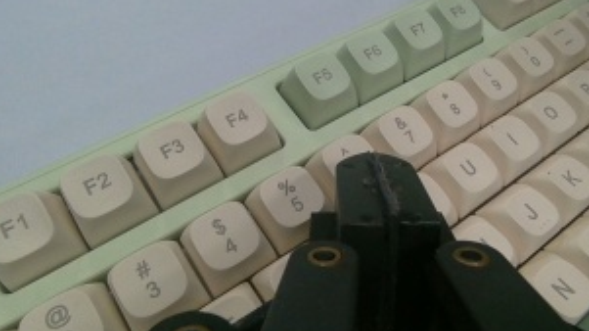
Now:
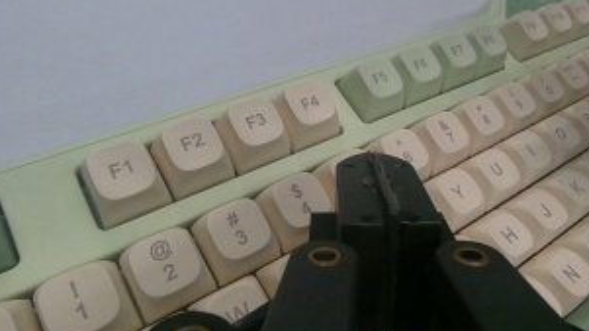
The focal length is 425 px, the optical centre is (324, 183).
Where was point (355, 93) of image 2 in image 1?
[296, 96]
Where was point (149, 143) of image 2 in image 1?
[53, 190]
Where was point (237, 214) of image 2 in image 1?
[148, 264]
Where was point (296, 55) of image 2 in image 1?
[254, 55]
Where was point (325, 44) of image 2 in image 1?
[287, 37]
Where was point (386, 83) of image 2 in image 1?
[333, 79]
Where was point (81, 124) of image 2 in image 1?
[21, 163]
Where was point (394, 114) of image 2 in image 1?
[344, 116]
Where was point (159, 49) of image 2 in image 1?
[104, 69]
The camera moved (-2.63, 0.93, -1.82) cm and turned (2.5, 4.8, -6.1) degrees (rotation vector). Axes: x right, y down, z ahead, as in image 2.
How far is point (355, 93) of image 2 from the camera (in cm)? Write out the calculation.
Same point in image 1: (296, 96)
Lens distortion: small
Without the rotation = (296, 96) rotated by (-2.5, -4.8, 6.1) degrees = (269, 110)
Shift in x = 269 - 355 = -86 px
Pixels from centre = 269 - 324 = -55 px
Depth = (focal length × move right - pixels from centre × move ahead) / shift = (425 × (-2.63) - (-55) × (-1.82)) / (-86) = (-1117.75 - 100.1) / (-86) = -1217.85 / (-86) = 14.2 cm
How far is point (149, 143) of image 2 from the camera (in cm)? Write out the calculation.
Same point in image 1: (53, 190)
Lens distortion: small
Without the rotation = (53, 190) rotated by (-2.5, -4.8, 6.1) degrees = (0, 177)
Shift in x = 0 - 149 = -149 px
Pixels from centre = 0 - 324 = -324 px
Depth = (focal length × move right - pixels from centre × move ahead) / shift = (425 × (-2.63) - (-324) × (-1.82)) / (-149) = (-1117.75 - 589.68) / (-149) = -1707.43 / (-149) = 11.5 cm
